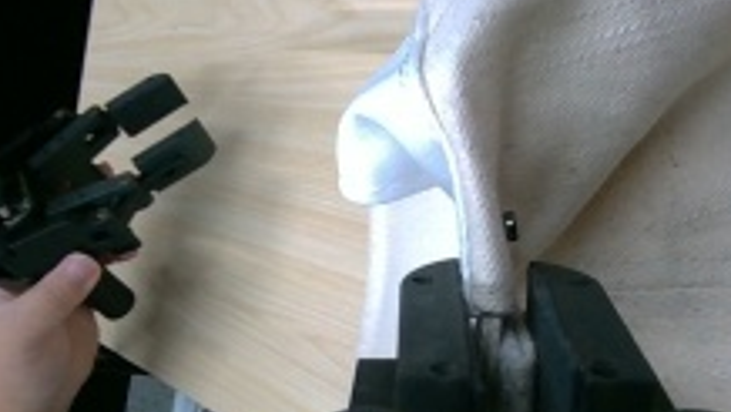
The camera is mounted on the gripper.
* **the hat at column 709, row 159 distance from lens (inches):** 5.7
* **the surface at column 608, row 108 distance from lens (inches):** 4.6
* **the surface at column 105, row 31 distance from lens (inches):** 22.8
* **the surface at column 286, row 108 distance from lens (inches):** 16.5
